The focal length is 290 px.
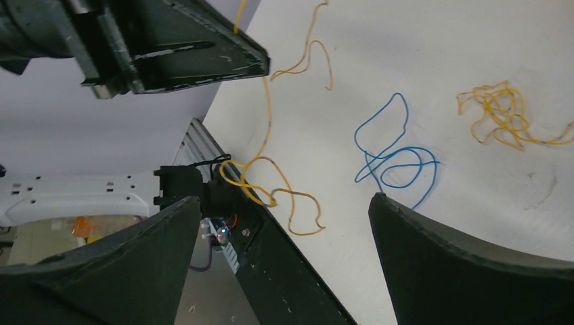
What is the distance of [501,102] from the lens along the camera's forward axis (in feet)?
0.913

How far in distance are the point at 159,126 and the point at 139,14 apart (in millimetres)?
606

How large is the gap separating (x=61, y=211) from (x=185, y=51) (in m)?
0.356

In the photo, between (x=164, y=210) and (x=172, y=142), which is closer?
(x=164, y=210)

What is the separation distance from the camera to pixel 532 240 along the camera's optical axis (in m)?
0.243

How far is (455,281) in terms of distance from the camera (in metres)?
0.074

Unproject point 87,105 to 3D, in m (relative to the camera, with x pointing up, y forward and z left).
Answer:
(0.128, 0.621, 0.429)

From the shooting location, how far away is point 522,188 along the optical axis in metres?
0.254

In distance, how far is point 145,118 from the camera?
0.696 metres

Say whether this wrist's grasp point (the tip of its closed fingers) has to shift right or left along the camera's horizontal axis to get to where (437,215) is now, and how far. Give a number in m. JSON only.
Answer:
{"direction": "right", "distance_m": 0.156}

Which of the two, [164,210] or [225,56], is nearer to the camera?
[164,210]

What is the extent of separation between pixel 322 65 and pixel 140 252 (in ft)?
1.403

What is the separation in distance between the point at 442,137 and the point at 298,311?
287 millimetres

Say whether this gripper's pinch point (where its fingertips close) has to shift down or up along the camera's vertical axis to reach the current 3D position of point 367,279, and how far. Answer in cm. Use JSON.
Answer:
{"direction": "down", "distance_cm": 11.6}

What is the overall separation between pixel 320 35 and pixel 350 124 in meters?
0.178

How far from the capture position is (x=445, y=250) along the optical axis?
0.259ft

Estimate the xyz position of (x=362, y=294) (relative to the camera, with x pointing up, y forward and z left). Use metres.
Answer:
(-0.152, 0.340, -0.088)

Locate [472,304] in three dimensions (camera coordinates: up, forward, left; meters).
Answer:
(-0.033, 0.068, -0.043)

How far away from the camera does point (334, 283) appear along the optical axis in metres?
0.369

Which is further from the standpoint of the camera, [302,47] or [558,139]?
[302,47]

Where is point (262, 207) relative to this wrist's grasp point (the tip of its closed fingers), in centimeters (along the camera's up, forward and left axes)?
(-5.3, 34.2, 4.0)

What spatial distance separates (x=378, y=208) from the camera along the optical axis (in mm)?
136

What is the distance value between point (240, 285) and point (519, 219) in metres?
0.400

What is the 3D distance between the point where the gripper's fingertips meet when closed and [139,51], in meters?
0.125

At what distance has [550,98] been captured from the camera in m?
0.253

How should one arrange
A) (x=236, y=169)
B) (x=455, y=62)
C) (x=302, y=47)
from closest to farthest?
1. (x=455, y=62)
2. (x=302, y=47)
3. (x=236, y=169)

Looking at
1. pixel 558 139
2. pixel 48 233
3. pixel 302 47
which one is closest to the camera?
pixel 558 139
